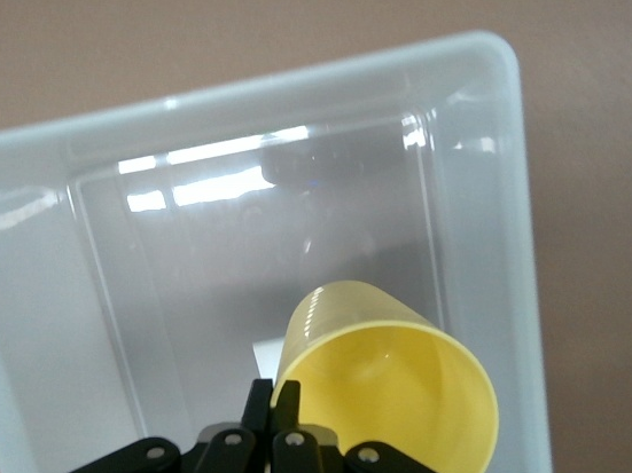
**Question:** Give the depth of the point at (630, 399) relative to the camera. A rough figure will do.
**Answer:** 29 centimeters

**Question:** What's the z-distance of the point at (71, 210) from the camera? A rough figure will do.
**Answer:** 27 centimeters

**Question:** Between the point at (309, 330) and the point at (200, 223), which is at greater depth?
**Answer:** the point at (200, 223)

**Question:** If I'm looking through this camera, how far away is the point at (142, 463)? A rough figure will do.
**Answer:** 10 centimeters

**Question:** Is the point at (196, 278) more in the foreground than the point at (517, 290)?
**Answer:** no

